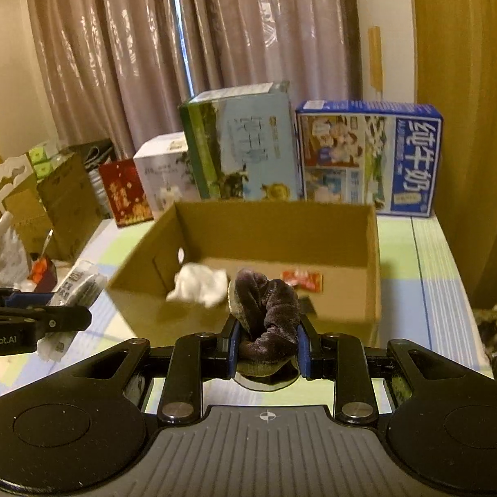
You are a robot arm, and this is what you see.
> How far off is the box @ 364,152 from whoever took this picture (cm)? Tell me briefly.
The distance from the camera to the box @ 364,152 is 55.1 centimeters.
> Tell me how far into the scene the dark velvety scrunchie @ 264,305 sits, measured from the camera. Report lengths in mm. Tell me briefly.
The z-distance from the camera to the dark velvety scrunchie @ 264,305 is 135 millimeters.
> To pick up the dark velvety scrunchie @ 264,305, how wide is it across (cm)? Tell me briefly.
Measured across, the dark velvety scrunchie @ 264,305 comes to 2.5 centimeters.
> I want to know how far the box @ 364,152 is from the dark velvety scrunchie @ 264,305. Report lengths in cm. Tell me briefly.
The distance separating the box @ 364,152 and the dark velvety scrunchie @ 264,305 is roughly 50.2 centimeters.
